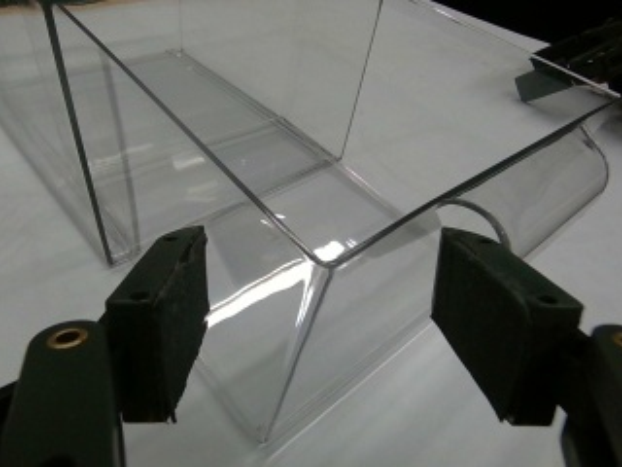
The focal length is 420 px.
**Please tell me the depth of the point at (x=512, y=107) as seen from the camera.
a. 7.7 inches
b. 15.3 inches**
a

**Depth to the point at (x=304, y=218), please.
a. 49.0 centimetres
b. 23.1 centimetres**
b

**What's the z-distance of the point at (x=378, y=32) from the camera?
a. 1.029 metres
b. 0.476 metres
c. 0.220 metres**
c

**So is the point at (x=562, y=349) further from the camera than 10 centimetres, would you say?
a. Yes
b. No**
b

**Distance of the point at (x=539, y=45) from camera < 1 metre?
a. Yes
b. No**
a

